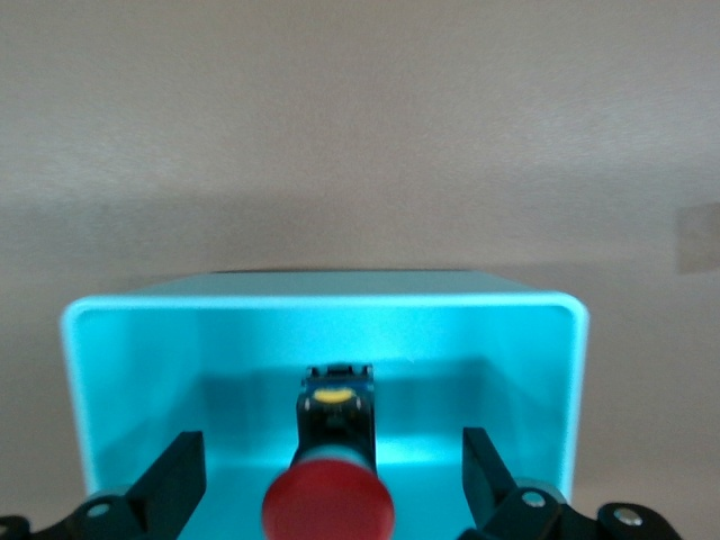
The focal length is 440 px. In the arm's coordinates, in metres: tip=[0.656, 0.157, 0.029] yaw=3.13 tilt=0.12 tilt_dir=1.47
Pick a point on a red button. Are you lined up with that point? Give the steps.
Red button: at (321, 500)
Where the gripper would land: (336, 439)
Error right in the picture ≈ 0.000 m
Error up in the picture ≈ 0.011 m, ignoring height (the point only appears below the landing spot because of the viewpoint)
Picture right, in the arm's axes = (cos(yaw), sin(yaw)) = (cos(3.13), sin(3.13)) = (-1.000, 0.012)
Picture up, in the arm's axes = (-sin(yaw), cos(yaw)) = (-0.012, -1.000)
Move = error right · picture right + error up · picture up = 0.000 · (-1.000, 0.012) + 0.011 · (-0.012, -1.000) = (0.000, -0.011) m
Target = tip + move = (0.656, 0.157) + (0.000, -0.011) = (0.656, 0.146) m
Length of the move = √(0.000² + (-0.011)²) = 0.011 m
Lined up (within 0.02 m)? 0.011 < 0.02, so yes
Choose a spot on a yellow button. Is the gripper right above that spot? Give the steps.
Yellow button: at (331, 396)
Where the gripper would land: (336, 439)
Error right in the picture ≈ 0.001 m
Error up in the picture ≈ 0.024 m
Picture right, in the arm's axes = (cos(yaw), sin(yaw)) = (cos(3.13), sin(3.13)) = (-1.000, 0.012)
Picture up, in the arm's axes = (-sin(yaw), cos(yaw)) = (-0.012, -1.000)
Move = error right · picture right + error up · picture up = 0.001 · (-1.000, 0.012) + 0.024 · (-0.012, -1.000) = (-0.001, -0.024) m
Target = tip + move = (0.656, 0.157) + (-0.001, -0.024) = (0.655, 0.133) m
Length of the move = √((-0.001)² + (-0.024)²) = 0.024 m
Lined up (within 0.02 m)? 0.024 ≥ 0.02, so no
